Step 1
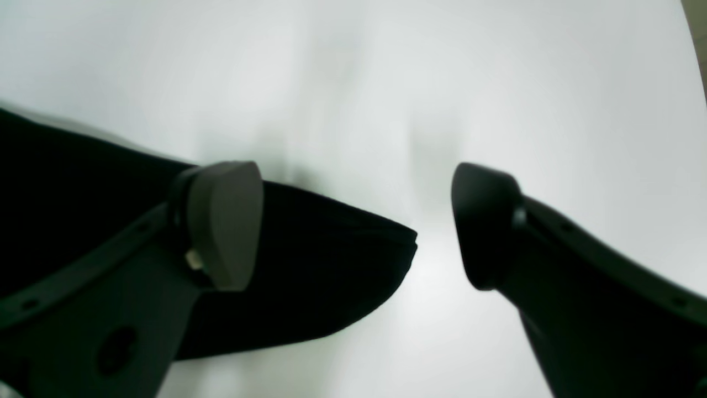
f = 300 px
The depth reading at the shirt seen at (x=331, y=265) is 8.3 in.
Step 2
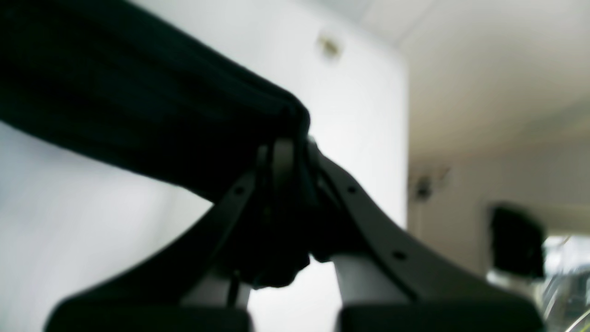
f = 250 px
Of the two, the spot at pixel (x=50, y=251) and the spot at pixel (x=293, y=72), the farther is the spot at pixel (x=293, y=72).
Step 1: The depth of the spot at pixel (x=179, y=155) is 7.8 in.
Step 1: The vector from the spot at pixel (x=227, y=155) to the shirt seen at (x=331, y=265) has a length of 4.1 in.
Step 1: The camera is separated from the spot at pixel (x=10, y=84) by 7.0 in.
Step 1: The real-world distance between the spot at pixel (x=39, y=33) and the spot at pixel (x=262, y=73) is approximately 5.3 in.
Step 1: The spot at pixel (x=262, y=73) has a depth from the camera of 8.6 in.
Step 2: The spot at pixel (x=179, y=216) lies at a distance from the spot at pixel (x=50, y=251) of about 5.4 in.
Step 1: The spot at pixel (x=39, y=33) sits 7.2 in from the camera.
